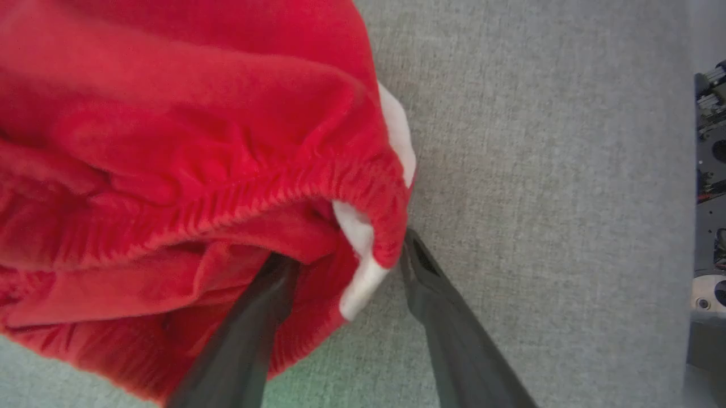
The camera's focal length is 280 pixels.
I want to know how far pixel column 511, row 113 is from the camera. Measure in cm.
10.0 cm.
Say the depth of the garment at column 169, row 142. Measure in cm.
8.2 cm.
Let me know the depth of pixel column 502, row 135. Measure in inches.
3.9 in.
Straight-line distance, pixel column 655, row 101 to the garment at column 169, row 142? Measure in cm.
17.0 cm.
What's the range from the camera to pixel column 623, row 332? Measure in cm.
9.1 cm.
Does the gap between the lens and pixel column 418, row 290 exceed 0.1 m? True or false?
False.
